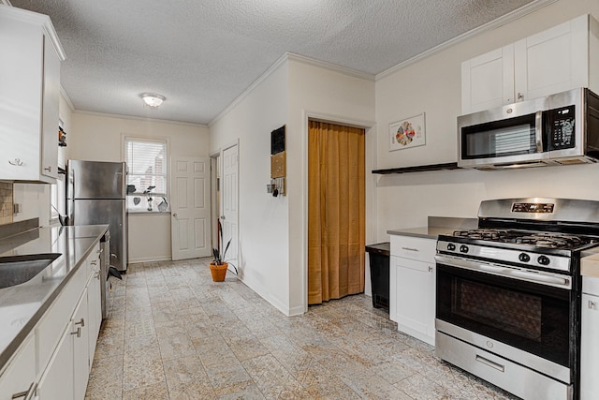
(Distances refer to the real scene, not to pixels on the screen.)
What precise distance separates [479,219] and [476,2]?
169 cm

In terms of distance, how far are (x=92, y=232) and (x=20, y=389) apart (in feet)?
7.44

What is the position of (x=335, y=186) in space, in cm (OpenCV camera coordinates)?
(42, -15, 371)

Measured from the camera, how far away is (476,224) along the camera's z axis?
2758 millimetres

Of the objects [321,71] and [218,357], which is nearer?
[218,357]

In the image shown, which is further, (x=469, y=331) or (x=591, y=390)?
(x=469, y=331)

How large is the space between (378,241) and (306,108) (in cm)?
176

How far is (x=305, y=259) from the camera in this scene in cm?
337

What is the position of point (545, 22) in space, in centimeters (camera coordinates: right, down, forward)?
(183, -131, 239)

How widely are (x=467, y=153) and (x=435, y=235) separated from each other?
0.69 meters

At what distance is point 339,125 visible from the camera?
3762 mm

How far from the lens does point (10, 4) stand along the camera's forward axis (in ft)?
7.86

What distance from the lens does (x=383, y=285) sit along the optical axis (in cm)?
335

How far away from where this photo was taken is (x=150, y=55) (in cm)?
332

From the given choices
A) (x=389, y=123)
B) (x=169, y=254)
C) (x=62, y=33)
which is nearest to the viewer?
(x=62, y=33)

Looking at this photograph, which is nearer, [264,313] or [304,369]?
[304,369]

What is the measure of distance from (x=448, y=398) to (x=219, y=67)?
365 centimetres

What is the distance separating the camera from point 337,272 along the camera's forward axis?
3715 mm

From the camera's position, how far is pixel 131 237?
5773mm

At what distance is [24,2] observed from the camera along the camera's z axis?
2.42 meters

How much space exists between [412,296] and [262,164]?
86.9 inches

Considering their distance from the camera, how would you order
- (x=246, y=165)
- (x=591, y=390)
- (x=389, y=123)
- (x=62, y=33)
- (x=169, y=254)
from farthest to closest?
(x=169, y=254) → (x=246, y=165) → (x=389, y=123) → (x=62, y=33) → (x=591, y=390)

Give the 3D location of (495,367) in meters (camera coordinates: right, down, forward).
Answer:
(1.20, 1.03, 1.97)
